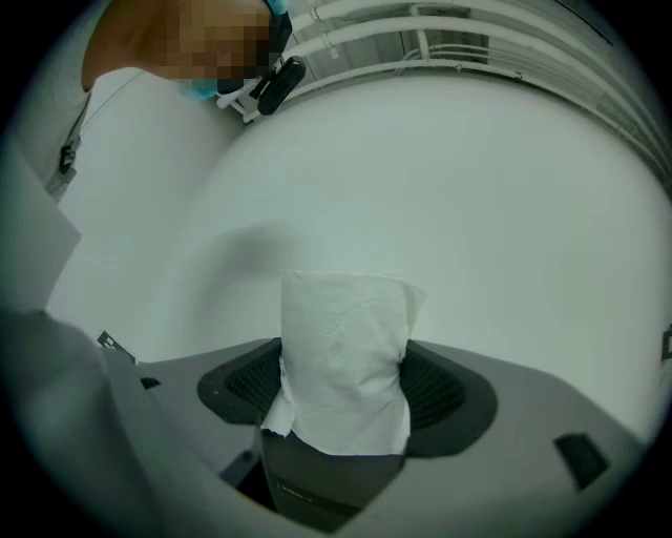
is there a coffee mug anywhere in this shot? No, no mug in view
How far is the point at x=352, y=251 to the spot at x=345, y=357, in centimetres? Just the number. 17.2
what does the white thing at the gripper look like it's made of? Thin paper, like tissue or paper towel
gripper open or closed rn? Looks closed on the white item
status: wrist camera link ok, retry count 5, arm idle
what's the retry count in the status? The retry count is 5.
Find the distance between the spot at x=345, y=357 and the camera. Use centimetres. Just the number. 7.2
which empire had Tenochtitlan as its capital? The Aztec Empire
